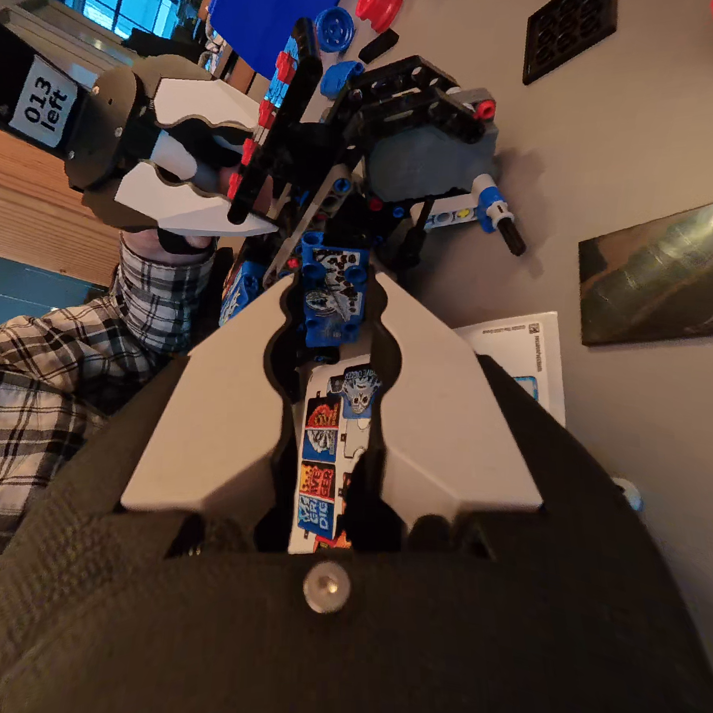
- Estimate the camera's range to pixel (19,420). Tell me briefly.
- About 0.316 m.
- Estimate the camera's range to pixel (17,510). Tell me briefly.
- About 0.273 m.
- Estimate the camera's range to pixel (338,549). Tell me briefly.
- About 0.185 m.
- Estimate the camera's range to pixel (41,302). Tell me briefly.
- About 2.150 m.
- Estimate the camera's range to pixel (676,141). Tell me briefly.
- About 0.107 m.
